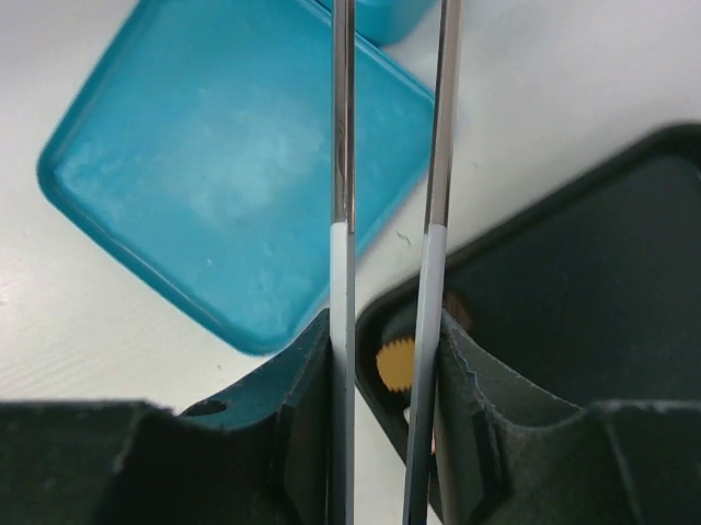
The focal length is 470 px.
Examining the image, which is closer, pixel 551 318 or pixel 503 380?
pixel 503 380

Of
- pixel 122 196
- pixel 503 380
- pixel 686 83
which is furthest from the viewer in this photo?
pixel 122 196

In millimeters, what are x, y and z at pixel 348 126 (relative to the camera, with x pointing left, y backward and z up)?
(0, -117, 33)

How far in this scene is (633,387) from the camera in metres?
0.26

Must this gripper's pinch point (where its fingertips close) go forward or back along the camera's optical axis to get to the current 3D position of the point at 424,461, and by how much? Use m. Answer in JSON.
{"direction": "back", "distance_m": 0.039}

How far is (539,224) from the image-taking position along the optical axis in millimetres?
260

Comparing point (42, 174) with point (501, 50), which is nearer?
point (501, 50)

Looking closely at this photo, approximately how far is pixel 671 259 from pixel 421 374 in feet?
0.72

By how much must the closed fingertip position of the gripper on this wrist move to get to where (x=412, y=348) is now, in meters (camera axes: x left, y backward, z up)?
(-0.023, -0.110, -0.030)

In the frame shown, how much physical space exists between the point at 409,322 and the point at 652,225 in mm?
148

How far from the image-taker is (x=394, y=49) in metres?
0.27

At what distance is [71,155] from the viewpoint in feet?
0.97

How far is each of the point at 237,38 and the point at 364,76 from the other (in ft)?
0.25

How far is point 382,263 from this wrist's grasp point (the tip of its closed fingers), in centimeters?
12.8

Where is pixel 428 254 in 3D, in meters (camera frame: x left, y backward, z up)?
(-0.019, -0.111, 0.002)

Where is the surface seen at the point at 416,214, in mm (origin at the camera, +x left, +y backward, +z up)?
(-39, -272, 27)

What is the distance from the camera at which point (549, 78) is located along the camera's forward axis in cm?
25.7

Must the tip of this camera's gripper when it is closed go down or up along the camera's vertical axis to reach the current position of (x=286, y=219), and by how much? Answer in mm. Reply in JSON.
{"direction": "up", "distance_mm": 42}

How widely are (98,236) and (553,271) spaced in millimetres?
269

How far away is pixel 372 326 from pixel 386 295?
22 mm

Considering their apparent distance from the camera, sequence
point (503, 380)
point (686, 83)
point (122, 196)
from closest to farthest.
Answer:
1. point (503, 380)
2. point (686, 83)
3. point (122, 196)

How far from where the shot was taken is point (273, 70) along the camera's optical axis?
276 millimetres

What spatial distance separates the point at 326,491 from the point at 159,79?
25.7 cm

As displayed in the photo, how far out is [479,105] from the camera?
0.26 metres

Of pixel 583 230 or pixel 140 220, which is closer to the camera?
pixel 583 230

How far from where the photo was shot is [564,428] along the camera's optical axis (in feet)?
0.13

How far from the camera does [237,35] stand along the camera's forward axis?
27.7 cm
